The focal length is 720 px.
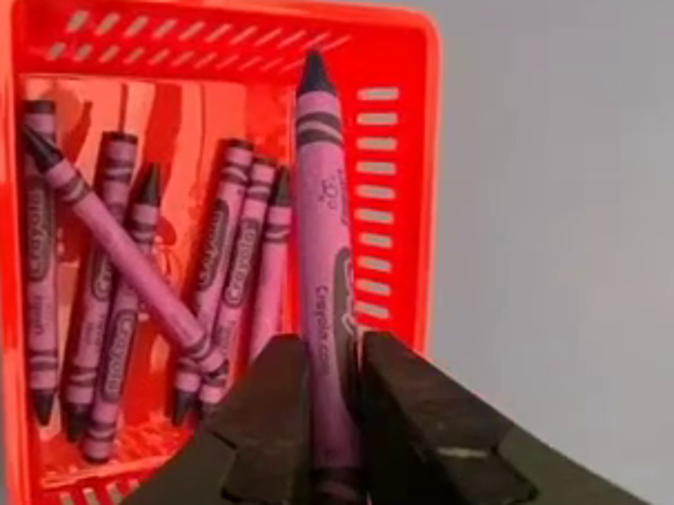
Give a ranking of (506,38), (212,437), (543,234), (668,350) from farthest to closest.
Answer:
(668,350)
(543,234)
(506,38)
(212,437)

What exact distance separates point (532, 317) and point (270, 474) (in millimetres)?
265

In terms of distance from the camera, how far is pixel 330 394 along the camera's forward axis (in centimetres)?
9.8

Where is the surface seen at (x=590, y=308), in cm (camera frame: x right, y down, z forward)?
(11.1, 2.5, 33.4)

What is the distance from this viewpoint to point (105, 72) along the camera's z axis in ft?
0.654

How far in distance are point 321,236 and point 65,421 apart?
0.134 metres

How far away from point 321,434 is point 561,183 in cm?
24.3

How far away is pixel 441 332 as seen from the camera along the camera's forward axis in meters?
0.288

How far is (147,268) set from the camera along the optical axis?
0.207 meters

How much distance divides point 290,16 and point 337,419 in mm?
109

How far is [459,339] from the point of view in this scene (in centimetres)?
29.4

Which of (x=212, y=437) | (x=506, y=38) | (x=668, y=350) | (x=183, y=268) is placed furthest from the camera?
(x=668, y=350)

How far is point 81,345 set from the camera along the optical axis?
20.2 centimetres

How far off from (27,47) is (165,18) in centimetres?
3.6

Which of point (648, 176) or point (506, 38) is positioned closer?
point (506, 38)

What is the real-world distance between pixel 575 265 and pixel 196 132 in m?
0.183

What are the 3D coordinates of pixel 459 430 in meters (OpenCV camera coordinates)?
(0.012, 0.018, 0.076)

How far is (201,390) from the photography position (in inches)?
8.86

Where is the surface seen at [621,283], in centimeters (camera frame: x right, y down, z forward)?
(12.7, 1.4, 34.2)

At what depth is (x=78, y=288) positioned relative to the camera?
0.203 metres

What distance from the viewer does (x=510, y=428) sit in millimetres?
77

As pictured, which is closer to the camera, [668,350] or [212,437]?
[212,437]

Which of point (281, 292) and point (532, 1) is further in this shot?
point (532, 1)
